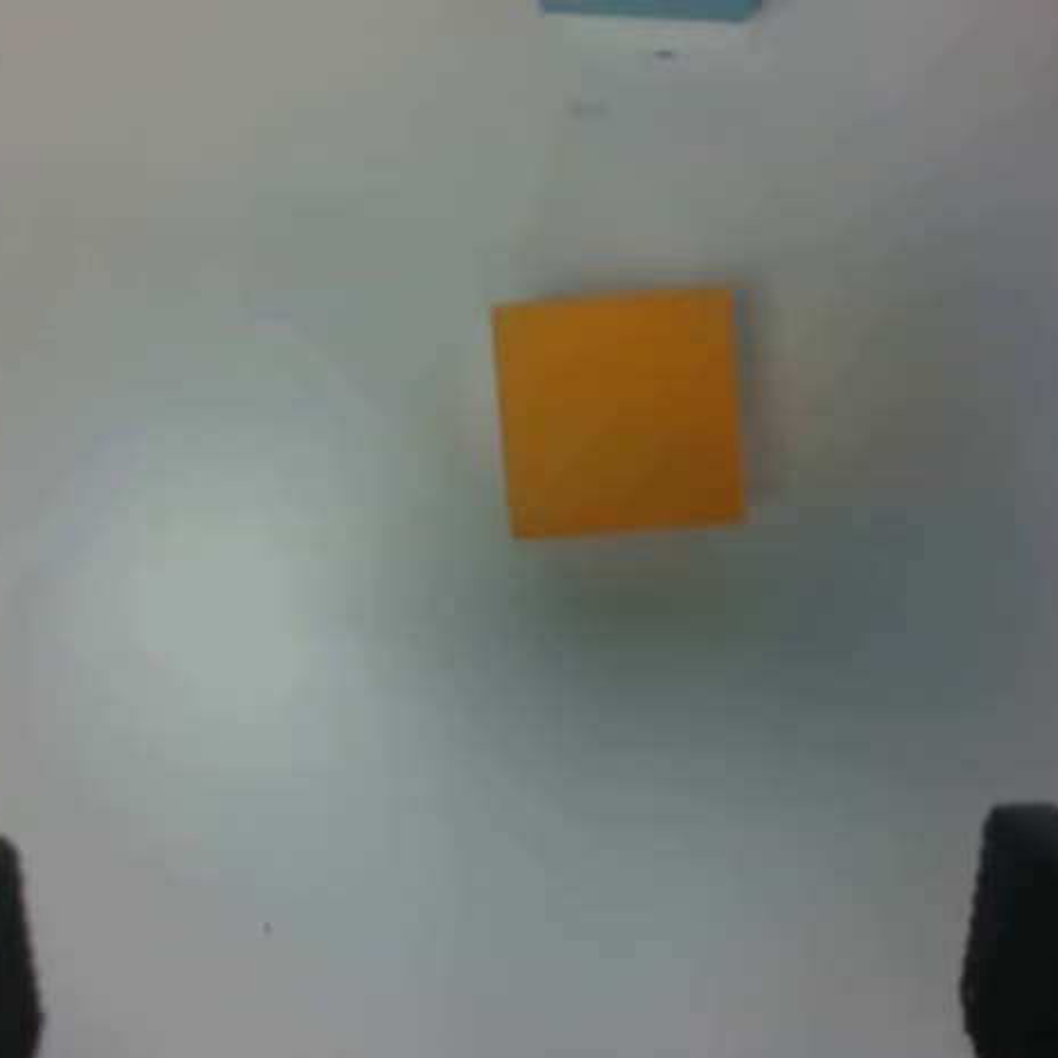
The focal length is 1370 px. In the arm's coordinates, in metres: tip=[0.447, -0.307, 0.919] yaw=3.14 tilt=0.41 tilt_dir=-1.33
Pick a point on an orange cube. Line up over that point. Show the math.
Orange cube: at (622, 412)
Spot straight below the gripper: (509, 694)
Error right in the picture ≈ 0.020 m
Error up in the picture ≈ 0.054 m
Picture right, in the arm's axes = (cos(yaw), sin(yaw)) = (cos(3.14), sin(3.14)) = (-1.000, 0.002)
Picture up, in the arm's axes = (-sin(yaw), cos(yaw)) = (-0.002, -1.000)
Move = error right × picture right + error up × picture up = 0.020 × (-1.000, 0.002) + 0.054 × (-0.002, -1.000) = (-0.020, -0.054) m
New position = tip + move = (0.447, -0.307) + (-0.020, -0.054) = (0.427, -0.361) m
Length of the move = √((-0.020)² + (-0.054)²) = 0.058 m
Lined up before moving (within 0.02 m)? 0.058 ≥ 0.02, so no
